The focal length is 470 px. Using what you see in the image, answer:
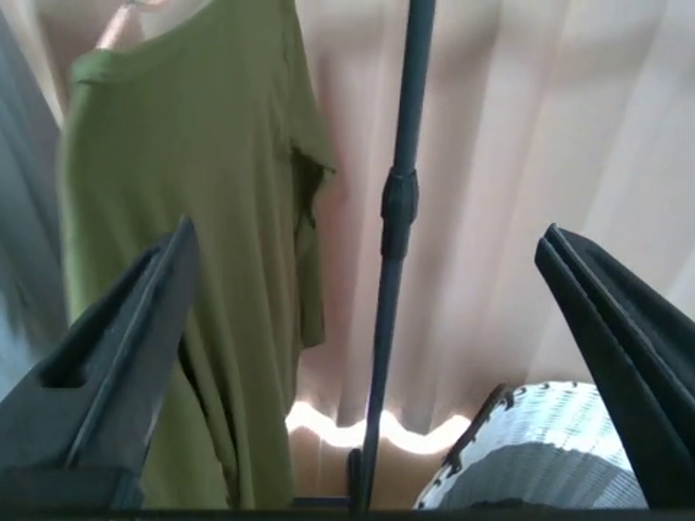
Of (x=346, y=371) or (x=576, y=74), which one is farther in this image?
(x=346, y=371)

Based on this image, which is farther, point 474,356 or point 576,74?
point 474,356

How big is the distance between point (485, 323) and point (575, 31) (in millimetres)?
523

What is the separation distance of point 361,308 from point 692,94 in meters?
0.581

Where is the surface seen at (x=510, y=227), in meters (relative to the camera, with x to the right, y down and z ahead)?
(0.266, -0.053, 0.779)

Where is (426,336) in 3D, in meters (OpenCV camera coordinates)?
(0.156, 0.149, 0.937)

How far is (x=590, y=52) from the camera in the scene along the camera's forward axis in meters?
0.605

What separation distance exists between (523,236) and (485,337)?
0.247 meters

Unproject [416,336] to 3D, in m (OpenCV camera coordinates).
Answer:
(0.136, 0.149, 0.935)

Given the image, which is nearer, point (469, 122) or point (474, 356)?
point (469, 122)

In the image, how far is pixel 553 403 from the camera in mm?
722

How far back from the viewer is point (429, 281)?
84.5 centimetres

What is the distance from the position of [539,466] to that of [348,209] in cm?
54.7

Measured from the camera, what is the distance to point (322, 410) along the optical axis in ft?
3.476

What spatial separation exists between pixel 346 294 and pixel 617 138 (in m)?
0.480

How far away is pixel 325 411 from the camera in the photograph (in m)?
1.064

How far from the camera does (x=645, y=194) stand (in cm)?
73.5

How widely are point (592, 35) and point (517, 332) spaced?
0.541 metres

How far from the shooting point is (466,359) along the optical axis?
0.982 meters

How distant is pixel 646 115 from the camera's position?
66.8 centimetres

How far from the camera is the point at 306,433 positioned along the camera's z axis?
1.052 meters
